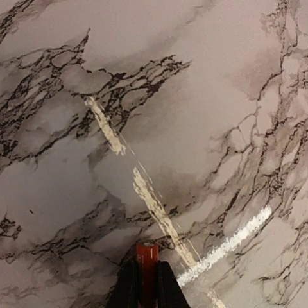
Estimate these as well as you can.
**Question:** What distance is there between the spot at (192,131) and the red battery at (147,256)? Reply in plain English.
**Answer:** Around 6.3 centimeters, point to point.

**Question:** Depth estimate for the red battery at (147,256), please. Reply in plain English.
**Answer:** I'd estimate 8.8 centimeters.

**Question:** Find the depth of the spot at (272,50). Reply in plain English.
**Answer:** The camera is 12.3 centimeters from the spot at (272,50).

**Question:** Quick one: depth of the spot at (213,80)? Reply in plain English.
**Answer:** Maybe 11.2 centimeters.

**Question:** How far is the spot at (121,259) from me, looking through this camera? Reply in plain English.
**Answer:** The camera is 9.5 centimeters from the spot at (121,259).

